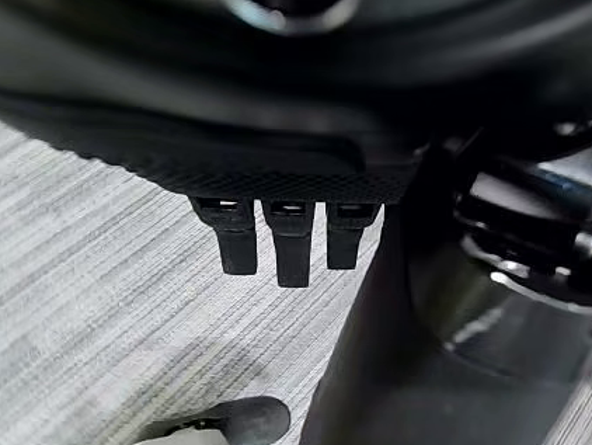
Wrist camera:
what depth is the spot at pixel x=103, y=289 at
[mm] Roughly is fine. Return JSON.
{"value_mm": 628}
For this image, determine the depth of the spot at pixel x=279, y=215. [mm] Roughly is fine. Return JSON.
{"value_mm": 119}
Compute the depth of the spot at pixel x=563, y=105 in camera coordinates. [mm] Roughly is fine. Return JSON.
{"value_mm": 57}
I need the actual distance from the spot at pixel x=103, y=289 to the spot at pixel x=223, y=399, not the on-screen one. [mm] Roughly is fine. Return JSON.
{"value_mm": 232}
